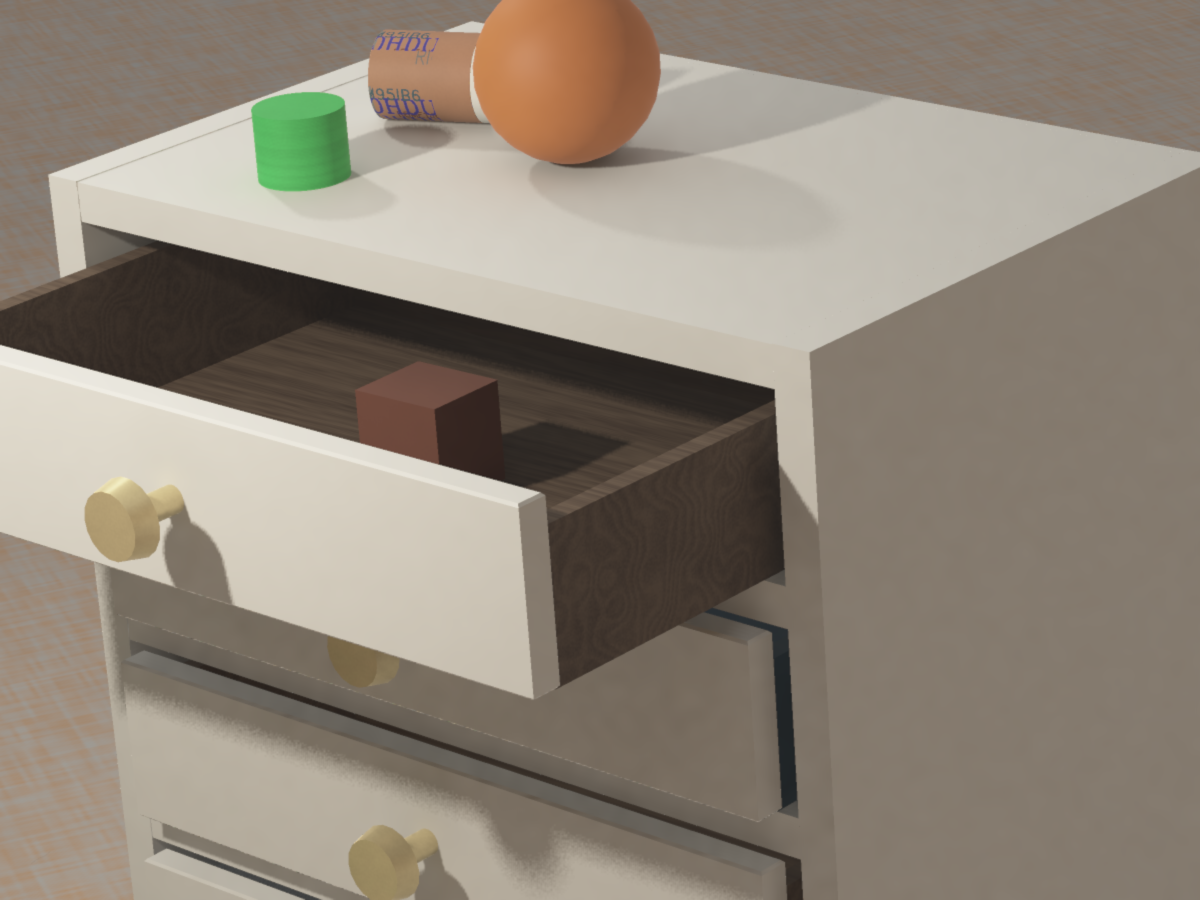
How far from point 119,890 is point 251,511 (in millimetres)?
647

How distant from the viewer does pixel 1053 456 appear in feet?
4.87

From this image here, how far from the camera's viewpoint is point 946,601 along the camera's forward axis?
1.46 meters

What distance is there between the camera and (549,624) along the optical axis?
1339 mm

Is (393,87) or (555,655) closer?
(555,655)

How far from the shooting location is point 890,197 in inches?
59.49

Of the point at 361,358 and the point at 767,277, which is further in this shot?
the point at 361,358

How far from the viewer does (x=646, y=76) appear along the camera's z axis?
1546 mm

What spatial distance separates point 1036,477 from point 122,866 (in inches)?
27.22

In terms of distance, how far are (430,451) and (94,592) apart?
89.2cm

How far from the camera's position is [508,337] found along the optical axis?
1.64m

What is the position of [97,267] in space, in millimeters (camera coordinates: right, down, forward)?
(-181, -66, 1588)

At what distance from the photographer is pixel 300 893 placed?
1.73 metres

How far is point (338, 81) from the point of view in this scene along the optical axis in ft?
5.53

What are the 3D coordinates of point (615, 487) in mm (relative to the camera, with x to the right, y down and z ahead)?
(5, 12, 1356)

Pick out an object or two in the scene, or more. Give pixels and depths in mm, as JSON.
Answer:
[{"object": "ball", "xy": [566, 76], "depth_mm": 1530}, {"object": "block", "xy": [435, 418], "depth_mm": 1474}]

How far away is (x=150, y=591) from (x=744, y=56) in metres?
1.64

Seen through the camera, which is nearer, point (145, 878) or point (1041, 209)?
point (1041, 209)
